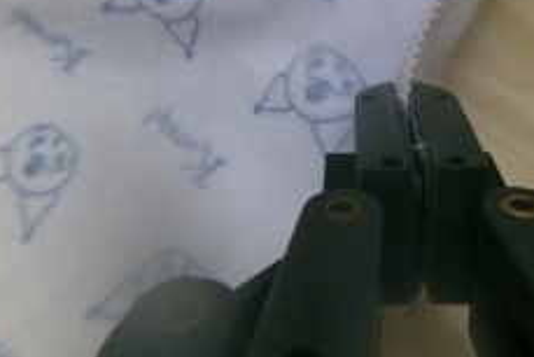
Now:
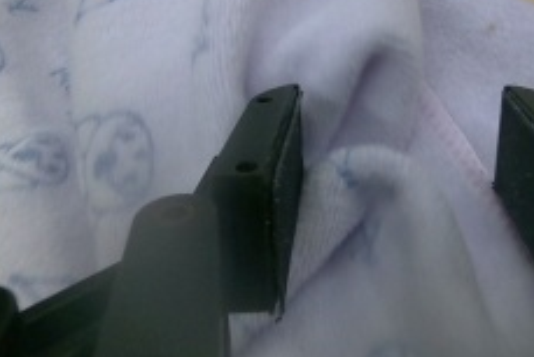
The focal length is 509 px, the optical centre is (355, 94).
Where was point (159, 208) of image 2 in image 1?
on the gripper
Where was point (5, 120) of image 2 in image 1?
out of view
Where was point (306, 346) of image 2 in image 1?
out of view
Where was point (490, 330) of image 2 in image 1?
out of view
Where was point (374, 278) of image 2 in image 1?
out of view
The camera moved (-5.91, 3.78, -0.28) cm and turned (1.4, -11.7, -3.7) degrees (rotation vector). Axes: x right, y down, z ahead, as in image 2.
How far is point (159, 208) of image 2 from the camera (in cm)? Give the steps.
Match in image 1: it moves with the camera, so can't triangulate
Estimated depth ≈ 6.7 cm
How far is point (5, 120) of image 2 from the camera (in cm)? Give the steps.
Match in image 1: out of view, so can't triangulate
Estimated depth ≈ 13.2 cm
